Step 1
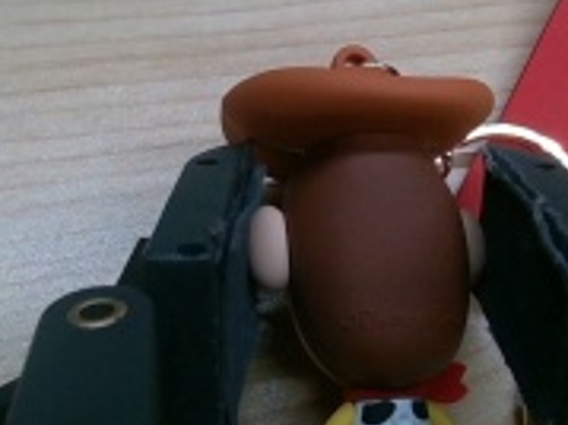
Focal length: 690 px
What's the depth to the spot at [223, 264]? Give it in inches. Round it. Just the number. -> 3
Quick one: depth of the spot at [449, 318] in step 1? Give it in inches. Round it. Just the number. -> 3
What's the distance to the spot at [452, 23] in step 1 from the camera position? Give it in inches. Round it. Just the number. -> 6
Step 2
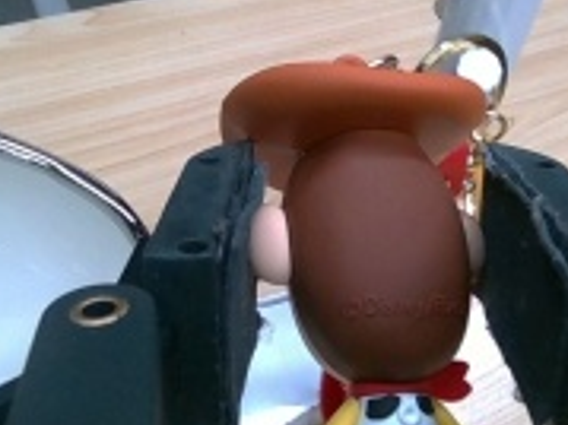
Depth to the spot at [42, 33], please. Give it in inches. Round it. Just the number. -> 15
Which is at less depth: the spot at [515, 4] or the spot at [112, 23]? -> spot at [515, 4]
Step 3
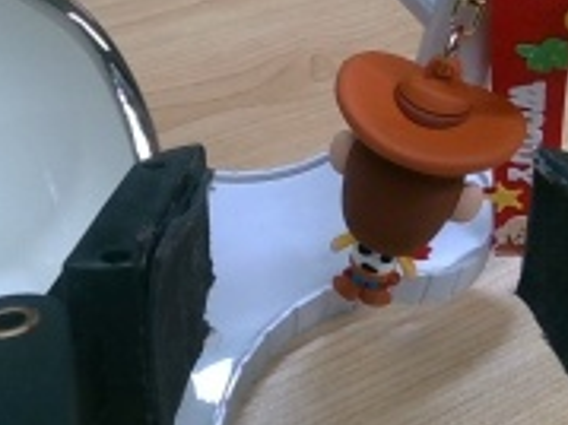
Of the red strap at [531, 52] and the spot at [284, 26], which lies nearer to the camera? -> red strap at [531, 52]
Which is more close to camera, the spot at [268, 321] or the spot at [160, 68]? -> spot at [268, 321]
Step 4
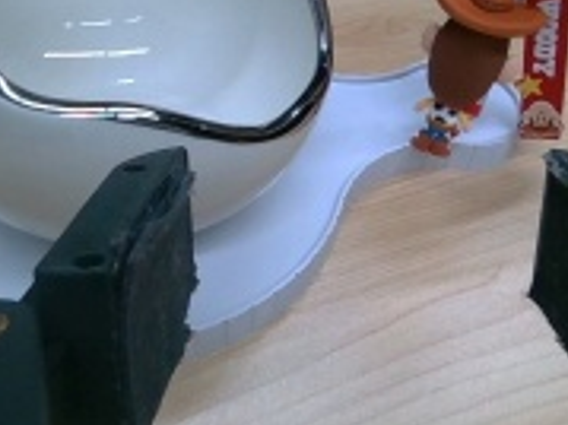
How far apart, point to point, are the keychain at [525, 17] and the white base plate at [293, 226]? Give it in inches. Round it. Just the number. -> 4
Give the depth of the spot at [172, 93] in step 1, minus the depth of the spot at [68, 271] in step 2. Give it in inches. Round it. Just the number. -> -3
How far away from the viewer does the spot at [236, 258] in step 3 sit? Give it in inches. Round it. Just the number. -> 8
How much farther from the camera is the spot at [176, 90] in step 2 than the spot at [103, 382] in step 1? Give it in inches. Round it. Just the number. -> 11
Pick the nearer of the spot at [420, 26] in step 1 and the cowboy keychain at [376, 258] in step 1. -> cowboy keychain at [376, 258] in step 1
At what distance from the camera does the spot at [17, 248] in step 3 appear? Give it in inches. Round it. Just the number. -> 7
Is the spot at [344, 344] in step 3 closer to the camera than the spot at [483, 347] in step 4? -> Yes
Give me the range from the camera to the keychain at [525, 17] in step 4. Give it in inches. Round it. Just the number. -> 9
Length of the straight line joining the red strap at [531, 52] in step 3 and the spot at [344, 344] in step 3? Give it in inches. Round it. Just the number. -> 4
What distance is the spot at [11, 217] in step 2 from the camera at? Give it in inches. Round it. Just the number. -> 8
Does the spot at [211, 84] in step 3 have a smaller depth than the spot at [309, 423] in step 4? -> No
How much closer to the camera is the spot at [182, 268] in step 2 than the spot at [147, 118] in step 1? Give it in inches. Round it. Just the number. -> 2
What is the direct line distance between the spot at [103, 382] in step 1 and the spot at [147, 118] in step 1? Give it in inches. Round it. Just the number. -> 3
